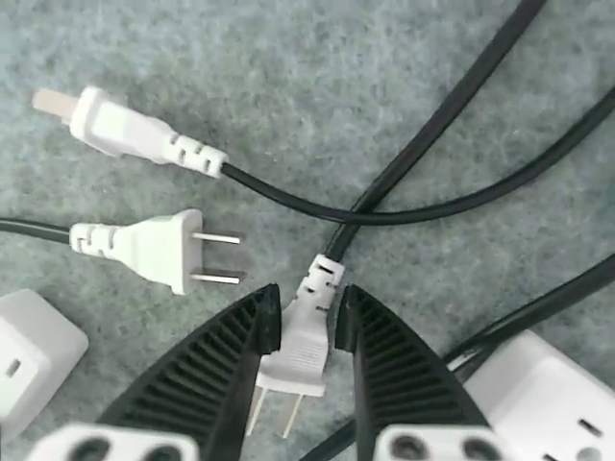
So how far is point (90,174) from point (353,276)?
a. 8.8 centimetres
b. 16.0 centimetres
a.
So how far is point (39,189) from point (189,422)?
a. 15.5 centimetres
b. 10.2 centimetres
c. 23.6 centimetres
b.
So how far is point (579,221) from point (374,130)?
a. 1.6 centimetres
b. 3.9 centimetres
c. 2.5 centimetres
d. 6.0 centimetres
d.
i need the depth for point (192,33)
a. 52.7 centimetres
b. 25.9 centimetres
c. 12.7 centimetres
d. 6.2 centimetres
c.
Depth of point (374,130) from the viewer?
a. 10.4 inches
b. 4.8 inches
b.
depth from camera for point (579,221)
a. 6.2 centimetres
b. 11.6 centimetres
b.
